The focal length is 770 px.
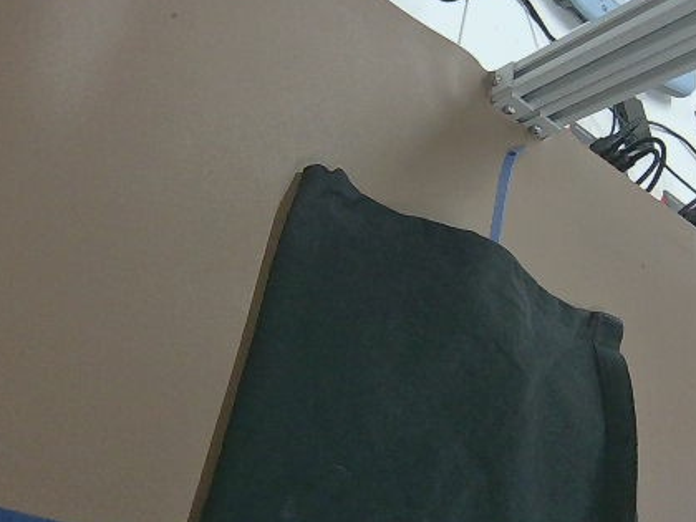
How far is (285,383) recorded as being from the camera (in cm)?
44.8

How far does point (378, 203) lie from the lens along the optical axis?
20.34 inches

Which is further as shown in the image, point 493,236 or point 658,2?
point 493,236

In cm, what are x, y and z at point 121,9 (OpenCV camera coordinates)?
(-12.9, -14.4, 44.0)

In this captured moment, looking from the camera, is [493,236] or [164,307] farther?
[493,236]

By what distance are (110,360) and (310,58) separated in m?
0.239

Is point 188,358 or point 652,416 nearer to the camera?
point 188,358

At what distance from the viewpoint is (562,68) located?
0.553 m

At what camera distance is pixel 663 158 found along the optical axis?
0.752 m

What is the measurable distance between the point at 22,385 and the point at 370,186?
25.0 centimetres

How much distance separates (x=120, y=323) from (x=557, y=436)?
1.089 feet

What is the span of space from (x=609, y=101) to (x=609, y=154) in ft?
0.795

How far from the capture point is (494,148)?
0.603 metres

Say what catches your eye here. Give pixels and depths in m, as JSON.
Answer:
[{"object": "aluminium post", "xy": [685, 7], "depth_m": 0.472}]

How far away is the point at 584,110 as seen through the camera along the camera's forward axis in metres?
0.588

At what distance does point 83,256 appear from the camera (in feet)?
1.307

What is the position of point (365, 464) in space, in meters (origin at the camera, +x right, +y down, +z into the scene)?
(0.011, 0.122, 0.467)

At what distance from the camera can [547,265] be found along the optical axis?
2.008ft
